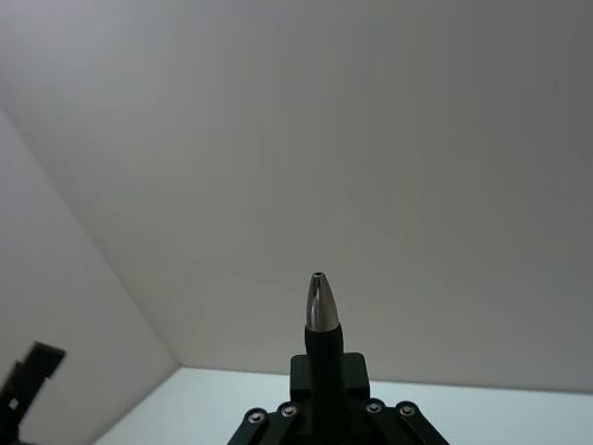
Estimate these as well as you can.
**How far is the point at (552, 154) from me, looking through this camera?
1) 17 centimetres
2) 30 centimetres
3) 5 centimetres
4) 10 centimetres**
2)

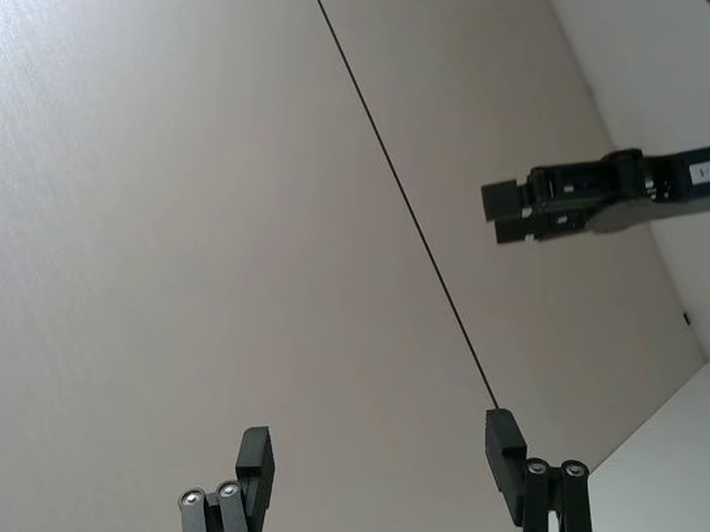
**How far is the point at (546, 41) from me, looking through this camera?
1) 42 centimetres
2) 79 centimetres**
2)

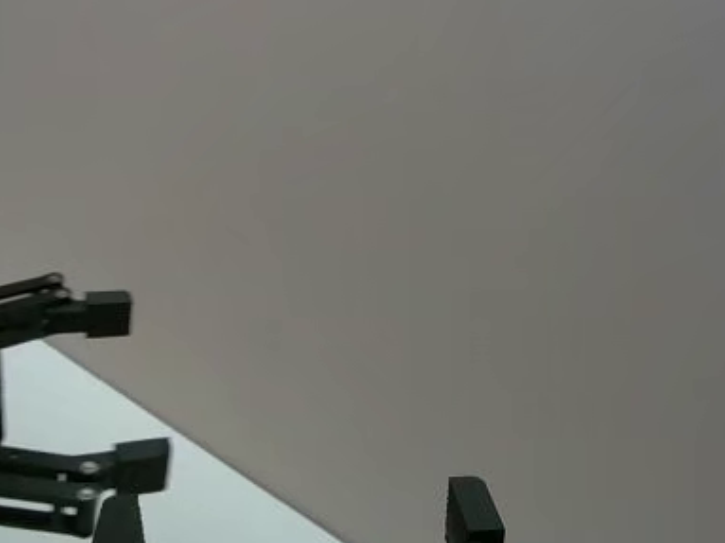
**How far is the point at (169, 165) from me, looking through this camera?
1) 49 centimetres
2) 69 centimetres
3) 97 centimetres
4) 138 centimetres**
1)

